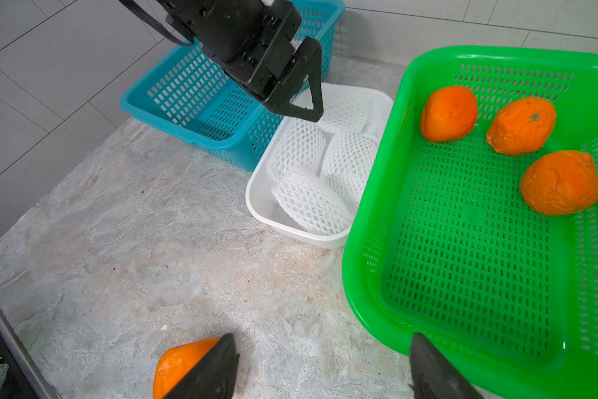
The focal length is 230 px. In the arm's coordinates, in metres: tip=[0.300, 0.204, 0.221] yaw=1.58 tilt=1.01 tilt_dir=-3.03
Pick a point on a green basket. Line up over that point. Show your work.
Green basket: at (532, 295)
Spot straight below the gripper: (349, 355)
Gap right in the picture ≈ 0.213 m
Gap up in the picture ≈ 0.056 m
Picture right, in the arm's axes = (cos(yaw), sin(yaw)) = (cos(1.58), sin(1.58)) = (-0.009, 1.000)
Picture up, in the arm's axes = (-sin(yaw), cos(yaw)) = (-1.000, -0.009)
Move = gap right × picture right + gap up × picture up = 0.213 × (-0.009, 1.000) + 0.056 × (-1.000, -0.009) = (-0.058, 0.212) m
Target = tip + move = (0.300, 0.204) + (-0.058, 0.212) = (0.242, 0.416) m
Distance to move = √((-0.058)² + 0.212²) = 0.220 m
Lined up already (within 0.02 m)? 0.220 ≥ 0.02, so no
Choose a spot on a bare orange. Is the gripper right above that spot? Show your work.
Bare orange: at (449, 117)
Spot straight below the gripper: (349, 355)
Gap right in the picture ≈ 0.157 m
Gap up in the picture ≈ 0.265 m
Picture right, in the arm's axes = (cos(yaw), sin(yaw)) = (cos(1.58), sin(1.58)) = (-0.009, 1.000)
Picture up, in the arm's axes = (-sin(yaw), cos(yaw)) = (-1.000, -0.009)
Move = gap right × picture right + gap up × picture up = 0.157 × (-0.009, 1.000) + 0.265 × (-1.000, -0.009) = (-0.266, 0.155) m
Target = tip + move = (0.300, 0.204) + (-0.266, 0.155) = (0.034, 0.359) m
Distance to move = √((-0.266)² + 0.155²) = 0.308 m
Lined up (within 0.02 m)? 0.308 ≥ 0.02, so no
